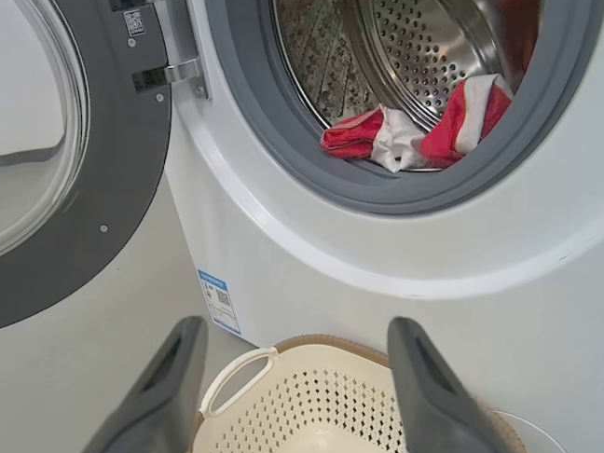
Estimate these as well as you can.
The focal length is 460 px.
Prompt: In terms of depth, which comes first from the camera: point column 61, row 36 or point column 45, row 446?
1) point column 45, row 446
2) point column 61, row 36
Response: 2

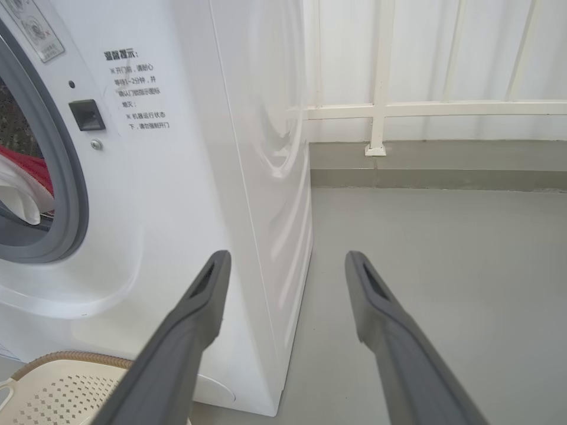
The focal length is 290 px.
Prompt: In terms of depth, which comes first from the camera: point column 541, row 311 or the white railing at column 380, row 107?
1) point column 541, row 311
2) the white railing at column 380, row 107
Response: 1

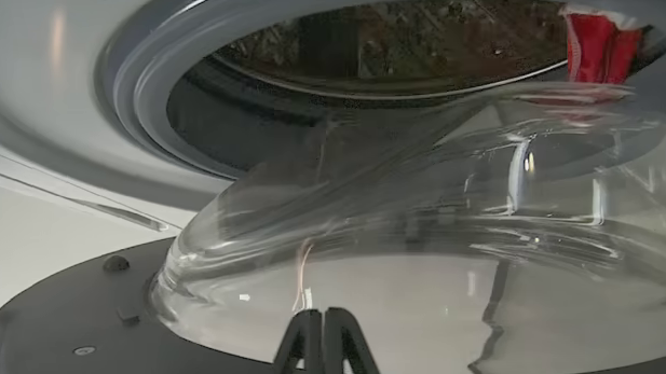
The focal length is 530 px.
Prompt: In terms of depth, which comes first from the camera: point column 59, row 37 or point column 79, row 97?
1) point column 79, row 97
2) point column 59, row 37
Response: 2

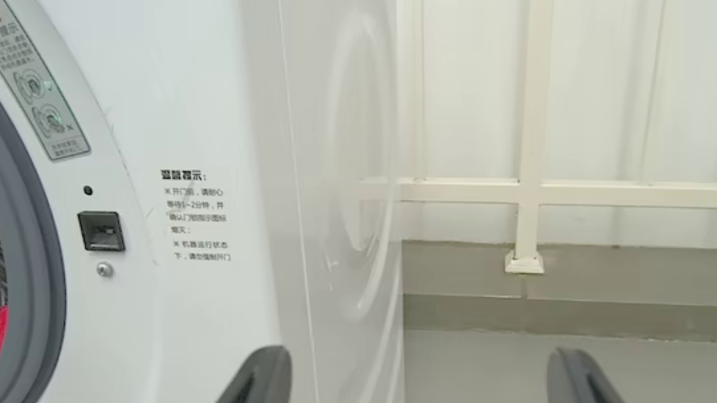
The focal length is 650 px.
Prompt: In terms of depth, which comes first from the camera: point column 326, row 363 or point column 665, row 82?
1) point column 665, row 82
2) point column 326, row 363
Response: 2

